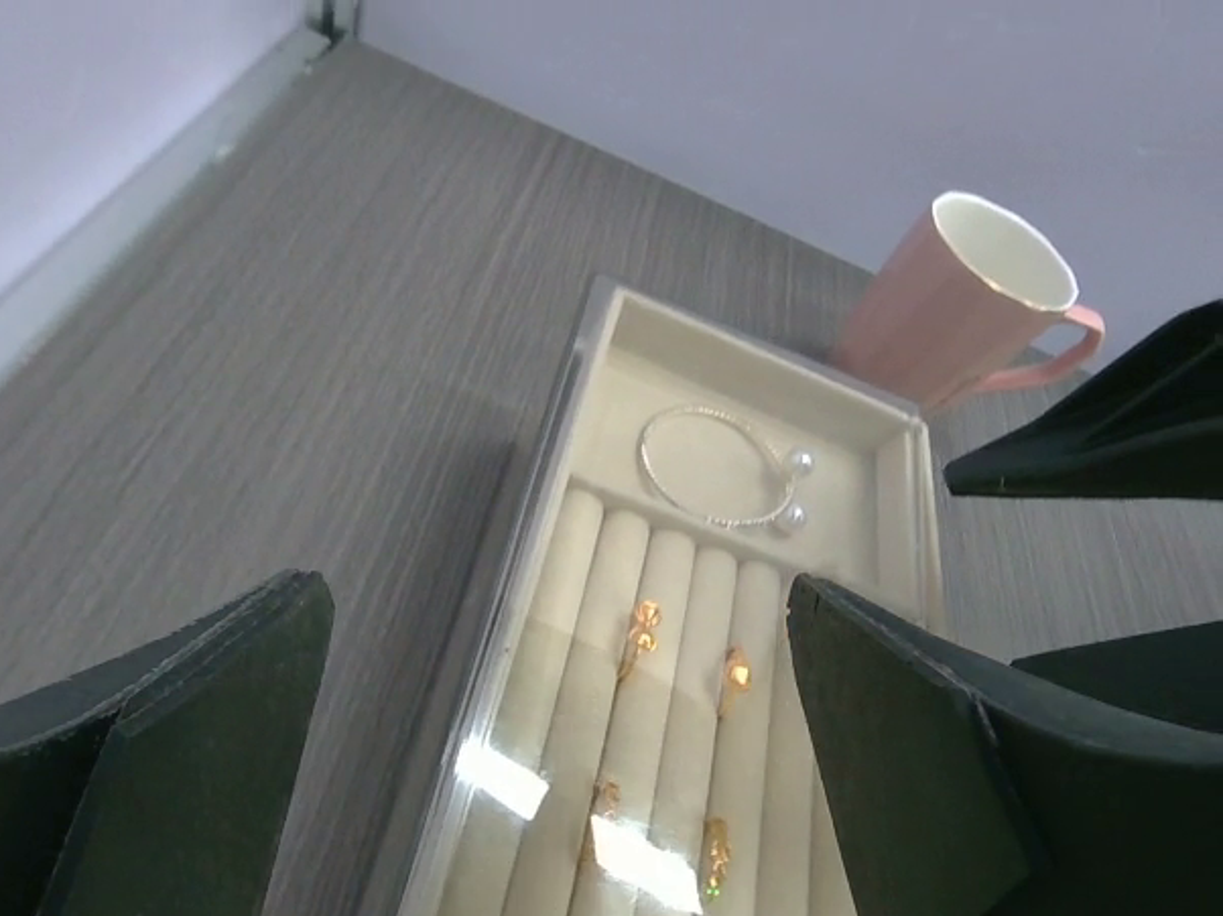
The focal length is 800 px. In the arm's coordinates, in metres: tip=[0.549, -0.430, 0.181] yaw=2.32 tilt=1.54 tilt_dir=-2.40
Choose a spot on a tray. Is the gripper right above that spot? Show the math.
Tray: pixel (628, 821)
Where the gripper would land: (497, 698)
Gap right in the picture ≈ 0.036 m
Gap up in the picture ≈ -0.023 m
Picture right, in the arm's axes = (cos(yaw), sin(yaw)) = (cos(2.32), sin(2.32)) = (-0.681, 0.732)
Picture up, in the arm's axes = (-sin(yaw), cos(yaw)) = (-0.732, -0.681)
Move = gap right × picture right + gap up × picture up = 0.036 × (-0.681, 0.732) + (-0.023) × (-0.732, -0.681) = (-0.008, 0.042) m
Goal = tip + move = (0.549, -0.430) + (-0.008, 0.042) = (0.541, -0.388) m
Distance to move = √((-0.008)² + 0.042²) = 0.043 m
Lined up (within 0.02 m)? 0.043 ≥ 0.02, so no
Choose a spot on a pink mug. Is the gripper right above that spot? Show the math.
Pink mug: pixel (972, 285)
Where the gripper would land: (497, 698)
Gap right in the picture ≈ 0.209 m
Gap up in the picture ≈ 0.222 m
Picture right, in the arm's axes = (cos(yaw), sin(yaw)) = (cos(2.32), sin(2.32)) = (-0.681, 0.732)
Picture up, in the arm's axes = (-sin(yaw), cos(yaw)) = (-0.732, -0.681)
Move = gap right × picture right + gap up × picture up = 0.209 × (-0.681, 0.732) + 0.222 × (-0.732, -0.681) = (-0.305, 0.002) m
Goal = tip + move = (0.549, -0.430) + (-0.305, 0.002) = (0.244, -0.428) m
Distance to move = √((-0.305)² + 0.002²) = 0.305 m
Lined up (within 0.02 m)? 0.305 ≥ 0.02, so no
